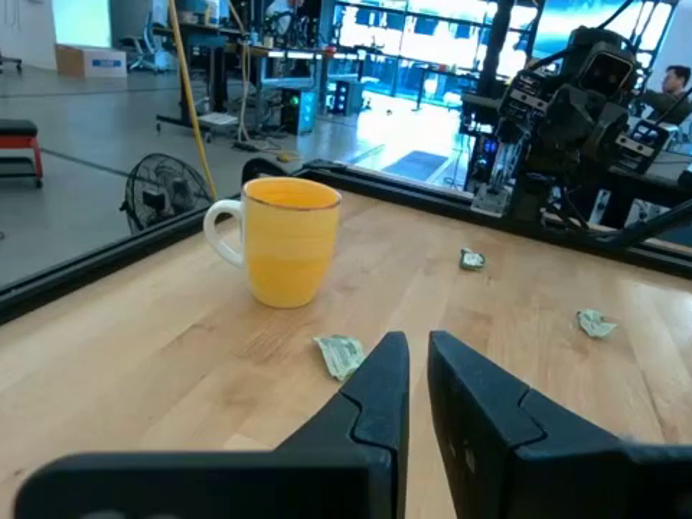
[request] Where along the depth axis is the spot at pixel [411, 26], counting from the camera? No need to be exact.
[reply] around 425cm
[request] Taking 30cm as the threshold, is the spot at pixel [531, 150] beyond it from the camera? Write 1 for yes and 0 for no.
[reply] 1
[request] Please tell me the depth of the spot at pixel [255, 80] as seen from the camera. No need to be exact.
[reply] around 448cm
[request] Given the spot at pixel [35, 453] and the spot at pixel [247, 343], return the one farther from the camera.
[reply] the spot at pixel [247, 343]
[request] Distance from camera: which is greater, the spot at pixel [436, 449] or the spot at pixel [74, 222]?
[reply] the spot at pixel [74, 222]
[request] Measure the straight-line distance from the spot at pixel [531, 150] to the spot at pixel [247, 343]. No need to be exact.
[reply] around 50cm
